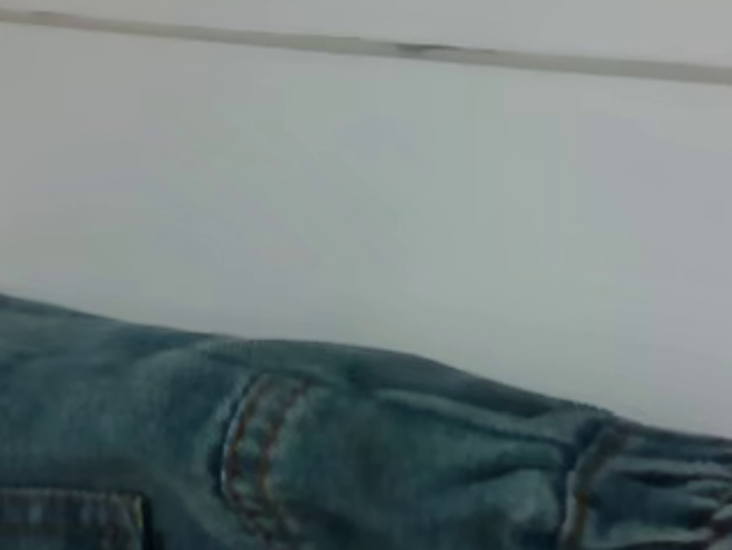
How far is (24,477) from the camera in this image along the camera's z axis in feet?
0.929

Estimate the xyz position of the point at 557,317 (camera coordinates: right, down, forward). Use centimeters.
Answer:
(4.0, 0.9, 29.6)

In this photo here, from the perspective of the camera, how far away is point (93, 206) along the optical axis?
0.346 m

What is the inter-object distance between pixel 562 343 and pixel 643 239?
0.098 feet

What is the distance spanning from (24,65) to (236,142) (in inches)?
2.90

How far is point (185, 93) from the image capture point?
1.182 feet

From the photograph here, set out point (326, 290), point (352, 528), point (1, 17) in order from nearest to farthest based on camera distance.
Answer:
1. point (352, 528)
2. point (326, 290)
3. point (1, 17)

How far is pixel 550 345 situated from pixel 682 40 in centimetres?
8.5

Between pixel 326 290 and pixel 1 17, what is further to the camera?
pixel 1 17

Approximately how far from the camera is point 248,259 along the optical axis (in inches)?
12.79

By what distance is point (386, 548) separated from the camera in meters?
0.248

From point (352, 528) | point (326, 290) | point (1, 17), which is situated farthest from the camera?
point (1, 17)

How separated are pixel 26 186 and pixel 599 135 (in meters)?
0.143

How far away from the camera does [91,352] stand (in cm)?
29.6

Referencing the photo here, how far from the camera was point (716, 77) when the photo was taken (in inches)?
12.70

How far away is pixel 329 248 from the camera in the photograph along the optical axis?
321mm

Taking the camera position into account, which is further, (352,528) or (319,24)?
(319,24)

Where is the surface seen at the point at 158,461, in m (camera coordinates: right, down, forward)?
(-0.041, 0.036, 0.271)

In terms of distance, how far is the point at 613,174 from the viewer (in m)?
0.314

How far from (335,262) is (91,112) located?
8.9 centimetres

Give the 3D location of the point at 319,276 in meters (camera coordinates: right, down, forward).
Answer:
(-0.010, 0.000, 0.317)

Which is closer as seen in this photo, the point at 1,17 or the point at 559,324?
the point at 559,324
